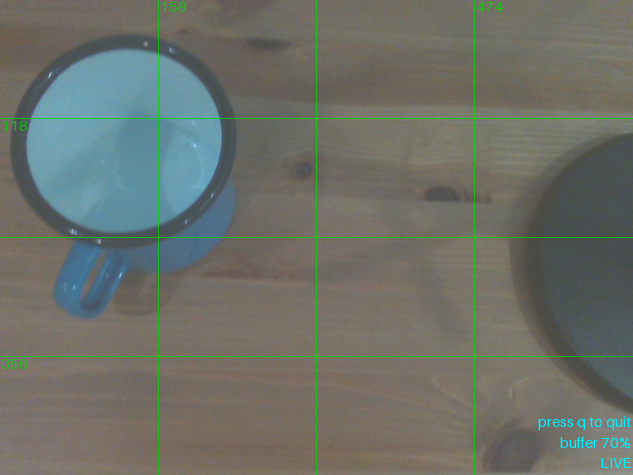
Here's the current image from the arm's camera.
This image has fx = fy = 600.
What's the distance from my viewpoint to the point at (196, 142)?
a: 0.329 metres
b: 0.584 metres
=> a: 0.329 metres
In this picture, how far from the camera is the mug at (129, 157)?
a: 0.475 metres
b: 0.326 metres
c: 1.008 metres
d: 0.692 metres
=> b: 0.326 metres
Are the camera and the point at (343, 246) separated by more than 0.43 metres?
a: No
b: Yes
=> a: No
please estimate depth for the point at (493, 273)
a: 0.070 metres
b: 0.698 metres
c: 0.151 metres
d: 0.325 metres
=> d: 0.325 metres
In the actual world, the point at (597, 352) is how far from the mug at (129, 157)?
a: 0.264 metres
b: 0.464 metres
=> a: 0.264 metres
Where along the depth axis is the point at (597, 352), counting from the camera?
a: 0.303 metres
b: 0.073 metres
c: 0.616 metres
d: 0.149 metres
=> a: 0.303 metres
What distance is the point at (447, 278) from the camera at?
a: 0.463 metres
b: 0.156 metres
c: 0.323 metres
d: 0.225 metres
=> c: 0.323 metres
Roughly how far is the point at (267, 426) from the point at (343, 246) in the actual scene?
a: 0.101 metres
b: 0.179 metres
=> a: 0.101 metres
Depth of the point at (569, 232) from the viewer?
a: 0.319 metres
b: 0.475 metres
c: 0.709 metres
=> a: 0.319 metres
